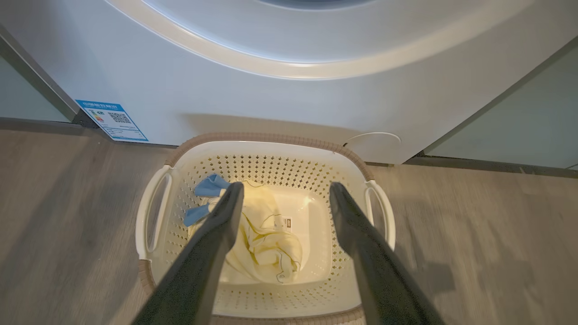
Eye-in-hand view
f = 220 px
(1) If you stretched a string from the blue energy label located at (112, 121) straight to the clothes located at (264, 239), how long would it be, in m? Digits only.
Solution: 0.313
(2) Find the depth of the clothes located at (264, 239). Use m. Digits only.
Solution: 0.344
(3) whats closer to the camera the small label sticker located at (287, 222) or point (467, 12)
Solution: point (467, 12)
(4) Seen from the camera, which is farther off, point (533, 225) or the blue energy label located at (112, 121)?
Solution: point (533, 225)
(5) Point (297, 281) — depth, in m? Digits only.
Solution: 0.342
